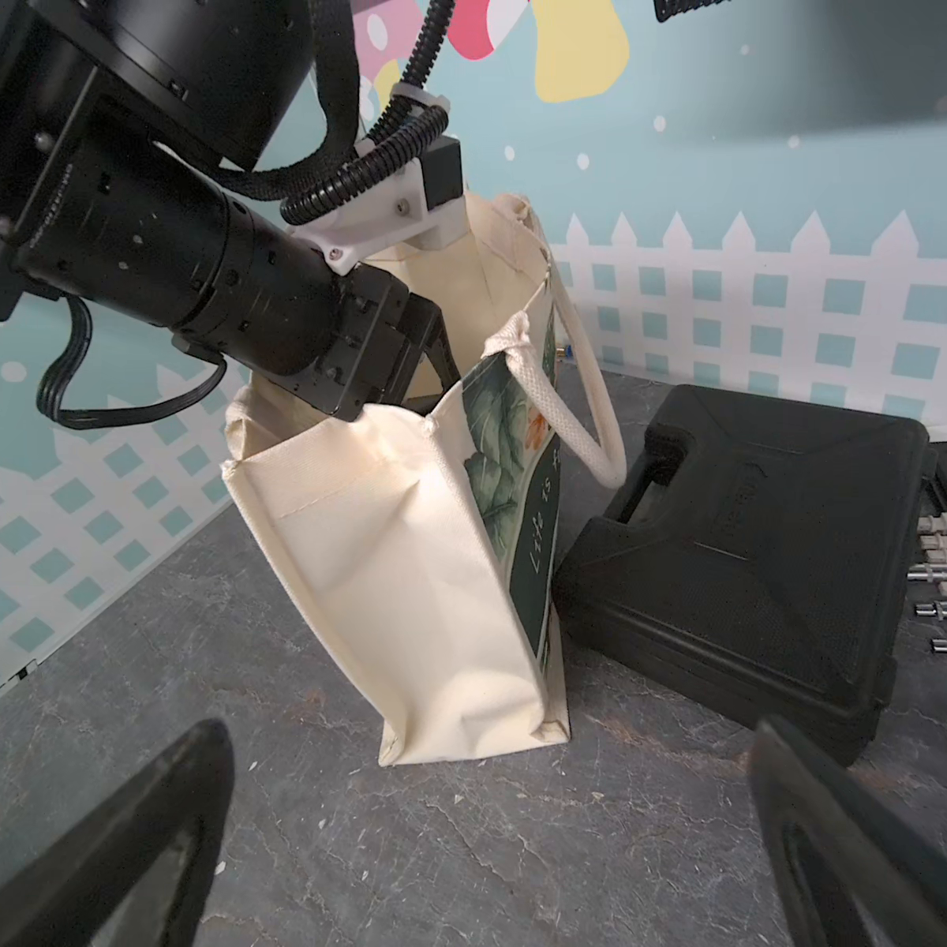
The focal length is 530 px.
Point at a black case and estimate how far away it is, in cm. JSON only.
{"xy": [739, 597], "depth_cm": 31.9}
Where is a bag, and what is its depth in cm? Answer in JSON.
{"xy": [402, 507], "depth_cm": 25.6}
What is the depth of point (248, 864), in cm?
34.8
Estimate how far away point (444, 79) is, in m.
0.605
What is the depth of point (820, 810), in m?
0.075
